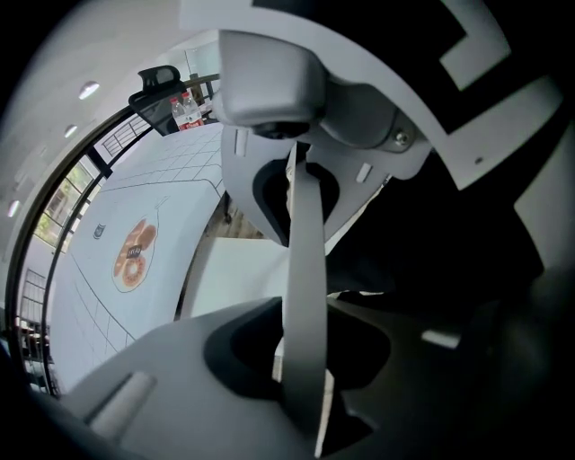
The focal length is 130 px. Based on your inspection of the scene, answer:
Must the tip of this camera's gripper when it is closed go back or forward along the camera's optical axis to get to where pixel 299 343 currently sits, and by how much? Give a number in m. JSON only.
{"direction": "back", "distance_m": 0.063}

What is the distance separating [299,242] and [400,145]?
7.6cm

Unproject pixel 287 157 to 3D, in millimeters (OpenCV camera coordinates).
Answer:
(-2, -46, 80)

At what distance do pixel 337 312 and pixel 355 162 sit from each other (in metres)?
0.09

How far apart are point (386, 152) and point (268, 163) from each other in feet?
0.24

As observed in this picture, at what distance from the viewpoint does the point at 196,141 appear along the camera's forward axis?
33.9cm

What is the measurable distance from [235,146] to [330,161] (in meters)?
0.06

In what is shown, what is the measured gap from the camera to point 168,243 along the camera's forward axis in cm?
16.6

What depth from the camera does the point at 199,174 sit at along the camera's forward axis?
0.25m

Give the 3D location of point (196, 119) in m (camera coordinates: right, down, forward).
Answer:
(-0.414, -0.485, 0.425)

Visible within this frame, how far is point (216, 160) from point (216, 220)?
923 millimetres

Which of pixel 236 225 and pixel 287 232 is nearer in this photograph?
pixel 287 232

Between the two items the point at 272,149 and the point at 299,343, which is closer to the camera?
the point at 299,343

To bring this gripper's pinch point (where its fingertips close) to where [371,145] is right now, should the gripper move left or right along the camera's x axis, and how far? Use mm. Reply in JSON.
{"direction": "right", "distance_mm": 33}

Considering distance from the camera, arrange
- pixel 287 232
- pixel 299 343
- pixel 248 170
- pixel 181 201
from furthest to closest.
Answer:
pixel 181 201
pixel 287 232
pixel 248 170
pixel 299 343

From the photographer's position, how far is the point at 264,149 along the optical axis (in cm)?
7.7

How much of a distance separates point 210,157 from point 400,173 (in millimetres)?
365

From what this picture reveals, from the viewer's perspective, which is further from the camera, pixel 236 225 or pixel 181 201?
pixel 236 225

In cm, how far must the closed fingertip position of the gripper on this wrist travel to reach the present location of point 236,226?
103.6

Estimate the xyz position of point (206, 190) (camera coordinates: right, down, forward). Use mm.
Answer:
(-163, -77, 233)

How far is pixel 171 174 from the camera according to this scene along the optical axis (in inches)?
10.01

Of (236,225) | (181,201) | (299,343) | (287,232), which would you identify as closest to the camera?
(299,343)

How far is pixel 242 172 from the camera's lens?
0.09 metres

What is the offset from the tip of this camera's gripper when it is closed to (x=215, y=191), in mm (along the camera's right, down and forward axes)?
(-165, -133, 146)

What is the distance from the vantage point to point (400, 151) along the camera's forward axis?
57 millimetres

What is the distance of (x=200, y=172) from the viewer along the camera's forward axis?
0.25 meters

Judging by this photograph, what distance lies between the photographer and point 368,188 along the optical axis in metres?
0.09
